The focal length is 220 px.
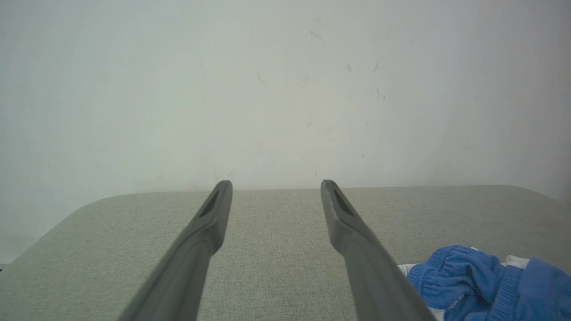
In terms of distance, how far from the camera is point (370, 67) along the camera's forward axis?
1.685ft

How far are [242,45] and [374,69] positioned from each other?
304 mm

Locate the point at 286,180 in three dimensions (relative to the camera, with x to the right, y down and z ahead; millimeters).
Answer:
(7, 73, 608)

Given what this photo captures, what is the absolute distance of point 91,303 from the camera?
227mm

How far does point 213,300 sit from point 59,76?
575 millimetres

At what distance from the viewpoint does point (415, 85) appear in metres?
0.540

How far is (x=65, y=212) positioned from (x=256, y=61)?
66.1 cm

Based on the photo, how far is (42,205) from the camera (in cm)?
57.2

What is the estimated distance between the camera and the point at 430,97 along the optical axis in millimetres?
554

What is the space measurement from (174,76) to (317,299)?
1.628ft

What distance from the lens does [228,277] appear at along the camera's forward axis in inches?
10.16

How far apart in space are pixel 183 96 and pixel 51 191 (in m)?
0.455

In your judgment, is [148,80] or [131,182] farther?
[131,182]

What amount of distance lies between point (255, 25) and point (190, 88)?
0.197 metres

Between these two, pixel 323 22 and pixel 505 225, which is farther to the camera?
pixel 323 22

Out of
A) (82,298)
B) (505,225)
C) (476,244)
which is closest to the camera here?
(82,298)

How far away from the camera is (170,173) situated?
570mm

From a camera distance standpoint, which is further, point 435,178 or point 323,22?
point 435,178

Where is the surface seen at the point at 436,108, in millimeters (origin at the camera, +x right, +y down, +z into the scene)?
(395, -120, 567)

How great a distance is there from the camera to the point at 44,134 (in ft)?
1.646

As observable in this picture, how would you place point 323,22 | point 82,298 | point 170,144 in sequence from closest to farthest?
point 82,298 < point 323,22 < point 170,144

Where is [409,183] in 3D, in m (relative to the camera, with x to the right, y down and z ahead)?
(0.368, 0.085, 0.648)

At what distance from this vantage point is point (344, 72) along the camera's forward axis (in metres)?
0.514
